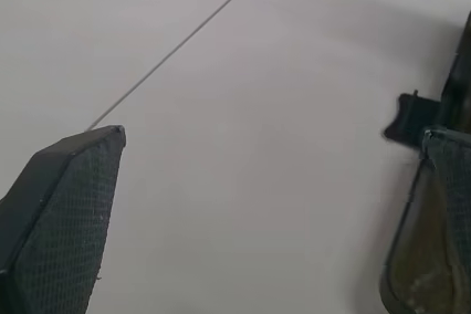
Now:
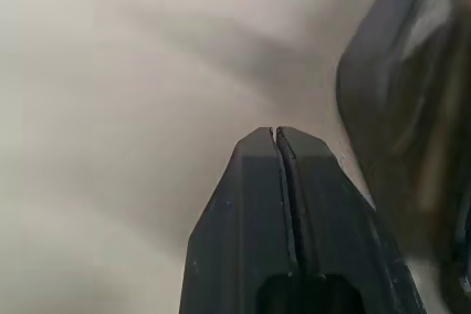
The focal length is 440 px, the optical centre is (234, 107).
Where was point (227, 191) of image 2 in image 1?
on the gripper
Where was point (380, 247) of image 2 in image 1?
on the gripper
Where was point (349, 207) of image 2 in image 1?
on the gripper
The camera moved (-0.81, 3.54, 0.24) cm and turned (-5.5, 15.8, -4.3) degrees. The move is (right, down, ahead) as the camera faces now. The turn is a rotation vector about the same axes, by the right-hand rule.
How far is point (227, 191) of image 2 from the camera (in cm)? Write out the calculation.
Match in image 1: it moves with the camera, so can't triangulate
Estimated depth ≈ 7.0 cm
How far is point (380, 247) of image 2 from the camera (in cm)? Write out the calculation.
Match in image 1: it moves with the camera, so can't triangulate
Estimated depth ≈ 6.1 cm
